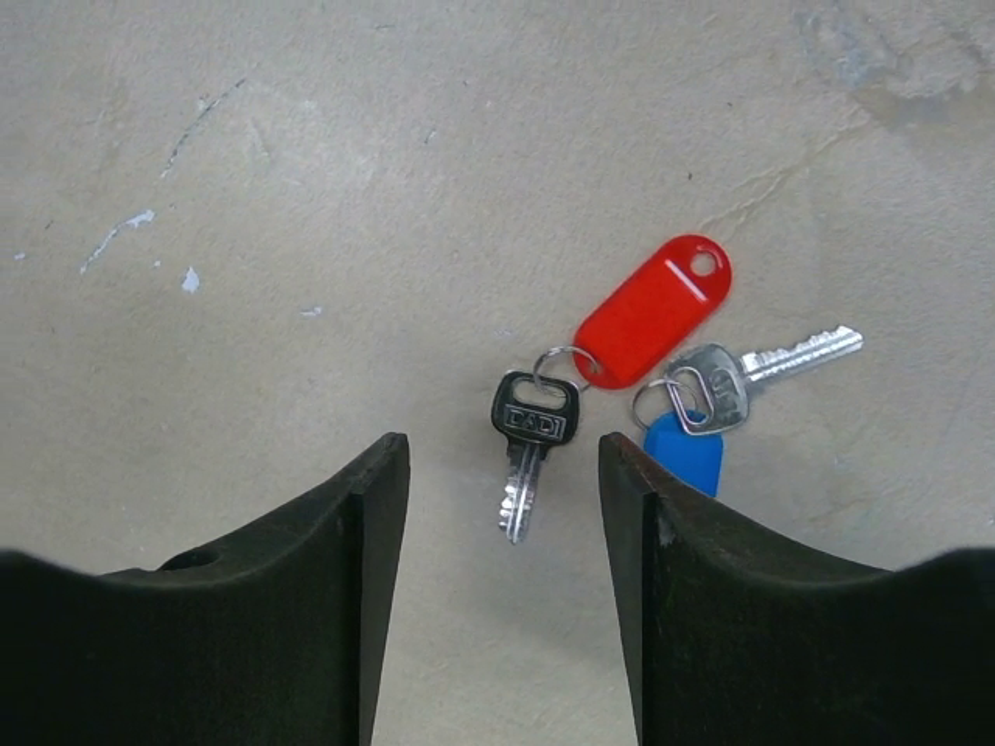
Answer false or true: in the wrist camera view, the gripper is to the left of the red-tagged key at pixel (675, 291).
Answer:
true
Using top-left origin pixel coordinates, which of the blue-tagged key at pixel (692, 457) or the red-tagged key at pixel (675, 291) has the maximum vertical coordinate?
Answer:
the blue-tagged key
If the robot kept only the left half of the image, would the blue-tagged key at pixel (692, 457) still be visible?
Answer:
no
